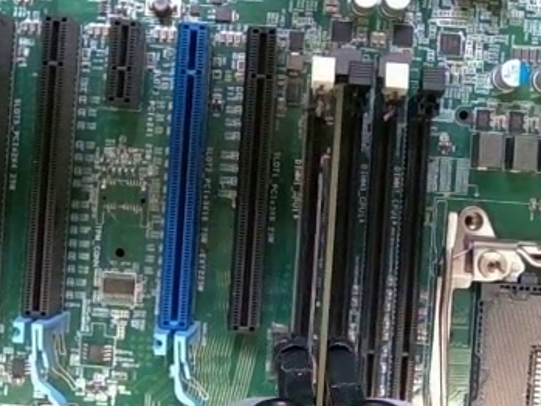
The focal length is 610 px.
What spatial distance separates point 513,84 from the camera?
179 millimetres

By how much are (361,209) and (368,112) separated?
0.097 ft

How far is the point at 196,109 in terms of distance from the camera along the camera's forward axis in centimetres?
17.8

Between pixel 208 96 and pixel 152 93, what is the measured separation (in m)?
0.02

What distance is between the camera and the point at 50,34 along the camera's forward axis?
0.18 meters

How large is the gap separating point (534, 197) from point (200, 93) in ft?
0.35

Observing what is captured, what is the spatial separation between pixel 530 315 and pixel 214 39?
128 millimetres

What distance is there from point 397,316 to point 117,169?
0.10 metres

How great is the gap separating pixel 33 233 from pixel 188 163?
50 millimetres

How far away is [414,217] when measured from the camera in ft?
0.60

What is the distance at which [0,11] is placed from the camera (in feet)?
0.58

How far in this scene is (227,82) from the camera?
0.615 feet

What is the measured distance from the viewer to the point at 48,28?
0.18m

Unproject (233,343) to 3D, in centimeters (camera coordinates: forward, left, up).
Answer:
(18.8, 1.1, -4.3)

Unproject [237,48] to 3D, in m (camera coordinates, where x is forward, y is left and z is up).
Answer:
(0.187, 0.010, 0.048)

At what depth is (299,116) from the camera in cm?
18.7

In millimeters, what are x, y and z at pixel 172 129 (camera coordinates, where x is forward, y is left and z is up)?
(179, 29, 22)

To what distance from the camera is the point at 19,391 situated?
0.618 feet
